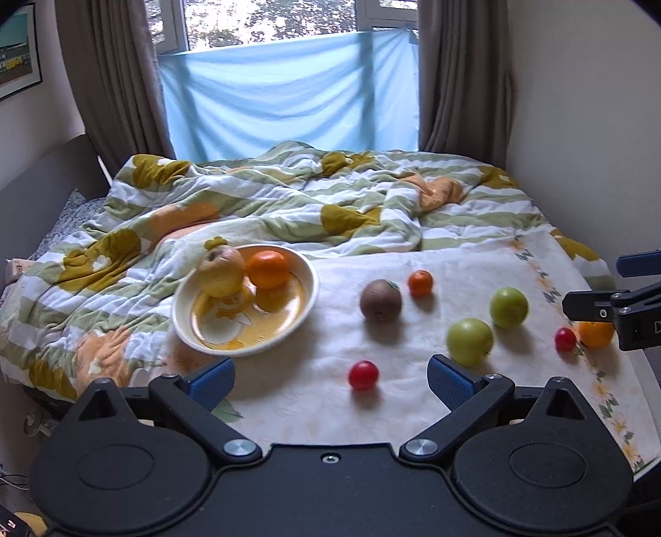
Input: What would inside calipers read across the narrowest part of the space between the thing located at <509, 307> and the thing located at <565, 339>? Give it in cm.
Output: 5.2
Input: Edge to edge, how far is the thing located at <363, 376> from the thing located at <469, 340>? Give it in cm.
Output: 8.0
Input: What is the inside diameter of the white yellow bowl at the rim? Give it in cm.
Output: 17.7
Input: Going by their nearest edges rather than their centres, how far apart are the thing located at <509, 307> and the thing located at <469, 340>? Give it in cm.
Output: 4.5
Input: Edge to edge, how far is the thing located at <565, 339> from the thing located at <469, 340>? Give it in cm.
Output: 11.1
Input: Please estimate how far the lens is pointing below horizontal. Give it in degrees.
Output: 41
